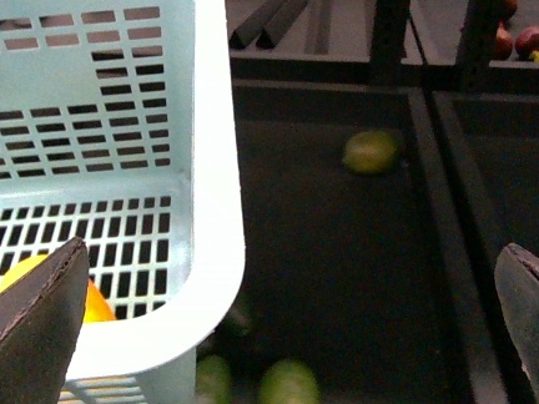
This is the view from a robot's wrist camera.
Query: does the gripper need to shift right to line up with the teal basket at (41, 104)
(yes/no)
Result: no
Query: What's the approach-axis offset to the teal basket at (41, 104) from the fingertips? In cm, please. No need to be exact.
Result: 27 cm
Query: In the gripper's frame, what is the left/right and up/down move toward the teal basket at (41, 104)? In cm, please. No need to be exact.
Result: left 17 cm, down 9 cm
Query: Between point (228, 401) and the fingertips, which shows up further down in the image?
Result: point (228, 401)
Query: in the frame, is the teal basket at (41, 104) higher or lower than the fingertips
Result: higher
